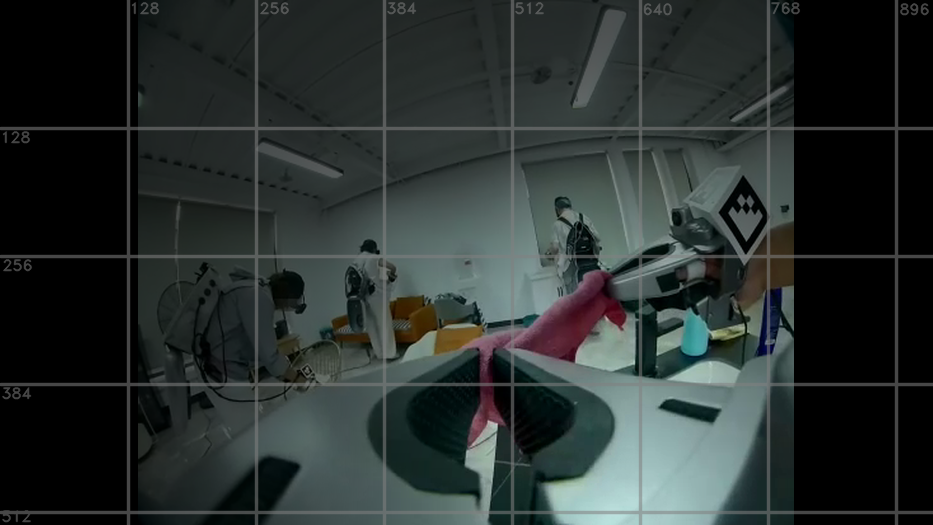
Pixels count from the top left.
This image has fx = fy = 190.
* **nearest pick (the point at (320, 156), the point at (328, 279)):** the point at (320, 156)
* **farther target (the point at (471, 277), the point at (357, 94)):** the point at (471, 277)
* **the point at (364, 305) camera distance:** 8 ft
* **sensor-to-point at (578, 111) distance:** 7 ft
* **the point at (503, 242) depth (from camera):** 10 ft
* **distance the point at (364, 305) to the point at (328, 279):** 7 ft
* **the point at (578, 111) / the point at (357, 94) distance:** 9 ft
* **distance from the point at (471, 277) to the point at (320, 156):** 10 ft
